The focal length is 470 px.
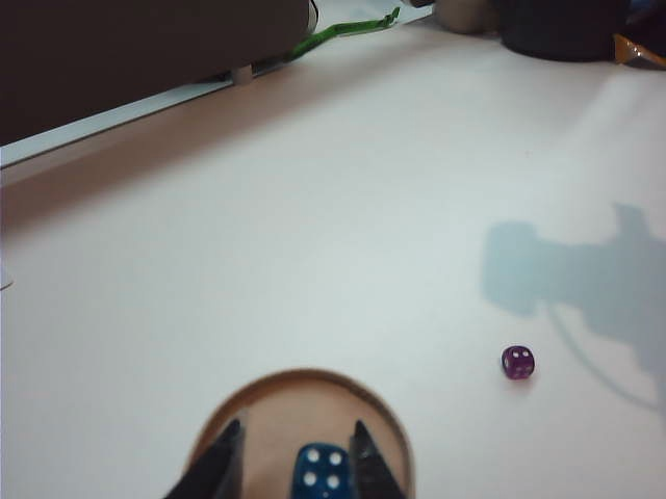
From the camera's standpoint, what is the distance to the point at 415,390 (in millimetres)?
230

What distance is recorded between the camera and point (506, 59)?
59.3cm

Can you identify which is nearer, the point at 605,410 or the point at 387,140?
the point at 605,410

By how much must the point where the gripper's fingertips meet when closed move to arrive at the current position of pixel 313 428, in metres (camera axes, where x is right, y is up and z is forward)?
(0.002, -0.006, 0.022)

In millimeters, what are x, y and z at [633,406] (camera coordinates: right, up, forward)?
(136, -73, 222)

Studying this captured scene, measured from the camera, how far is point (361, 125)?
17.87 inches

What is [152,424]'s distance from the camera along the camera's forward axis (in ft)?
0.71

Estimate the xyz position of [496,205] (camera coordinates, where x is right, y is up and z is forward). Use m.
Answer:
(0.115, 0.034, 0.350)

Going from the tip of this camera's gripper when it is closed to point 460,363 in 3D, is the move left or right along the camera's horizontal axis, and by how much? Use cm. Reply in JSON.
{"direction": "right", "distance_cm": 7.0}

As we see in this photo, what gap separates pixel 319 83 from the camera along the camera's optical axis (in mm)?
536

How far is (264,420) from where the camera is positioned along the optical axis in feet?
0.39

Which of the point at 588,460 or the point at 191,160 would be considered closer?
the point at 588,460

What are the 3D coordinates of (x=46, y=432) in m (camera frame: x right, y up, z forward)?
(-0.133, -0.082, 0.214)

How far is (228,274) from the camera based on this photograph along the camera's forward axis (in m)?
0.29

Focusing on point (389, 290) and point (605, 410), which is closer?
point (605, 410)

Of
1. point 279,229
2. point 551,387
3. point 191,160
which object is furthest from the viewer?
point 191,160

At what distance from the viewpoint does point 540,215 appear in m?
0.34

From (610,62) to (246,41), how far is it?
44.0 cm

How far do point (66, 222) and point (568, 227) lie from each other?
35.2 cm

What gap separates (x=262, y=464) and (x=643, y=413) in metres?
0.19

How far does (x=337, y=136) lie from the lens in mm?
437

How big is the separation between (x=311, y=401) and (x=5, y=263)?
0.28 metres

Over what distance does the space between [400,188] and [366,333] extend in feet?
0.49

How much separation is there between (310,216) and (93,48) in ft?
0.78

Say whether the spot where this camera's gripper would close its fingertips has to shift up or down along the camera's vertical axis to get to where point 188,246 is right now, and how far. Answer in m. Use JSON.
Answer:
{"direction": "up", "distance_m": 0.041}

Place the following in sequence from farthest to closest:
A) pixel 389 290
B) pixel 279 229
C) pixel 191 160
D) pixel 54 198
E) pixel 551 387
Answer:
pixel 191 160
pixel 54 198
pixel 279 229
pixel 389 290
pixel 551 387

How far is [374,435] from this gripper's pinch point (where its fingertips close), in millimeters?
28
